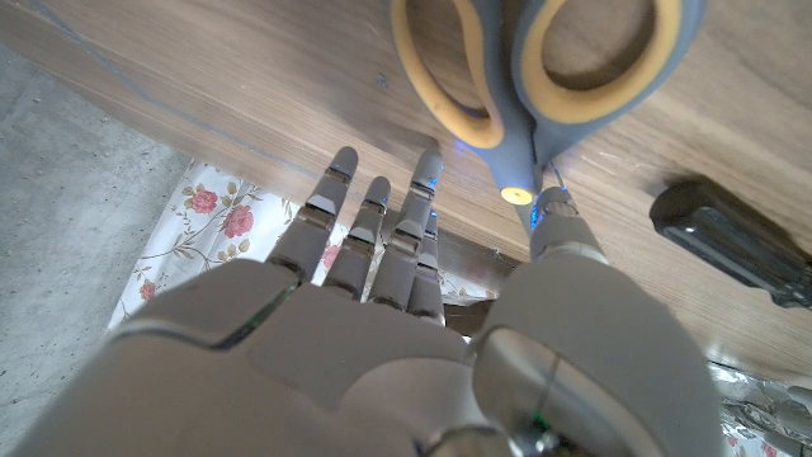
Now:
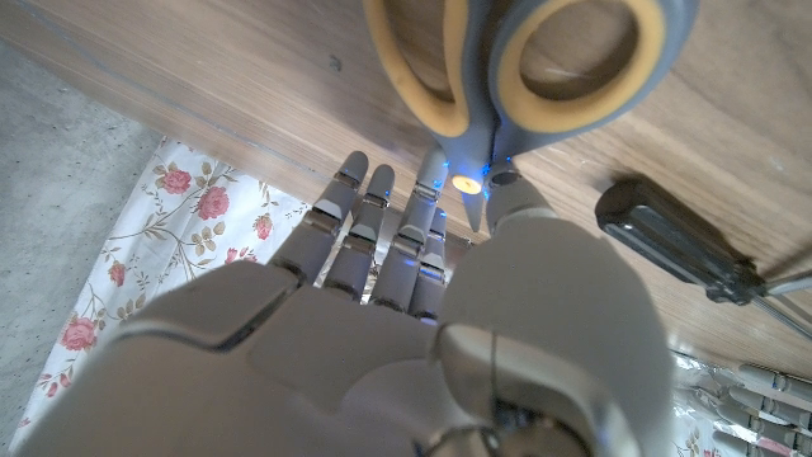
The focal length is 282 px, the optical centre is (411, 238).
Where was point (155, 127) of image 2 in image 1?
[184, 150]
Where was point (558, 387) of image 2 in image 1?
moved
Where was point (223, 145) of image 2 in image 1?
[252, 162]
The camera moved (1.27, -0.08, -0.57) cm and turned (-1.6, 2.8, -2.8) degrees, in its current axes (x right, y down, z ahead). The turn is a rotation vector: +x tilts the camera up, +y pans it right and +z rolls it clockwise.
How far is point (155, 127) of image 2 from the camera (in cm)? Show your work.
Match in image 1: (184, 150)
Lens distortion: small, but non-square pixels can throw off triangulation
Estimated depth ≈ 25.3 cm
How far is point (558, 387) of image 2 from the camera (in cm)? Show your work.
Match in image 1: it moved, so can't triangulate
Estimated depth ≈ 4.3 cm
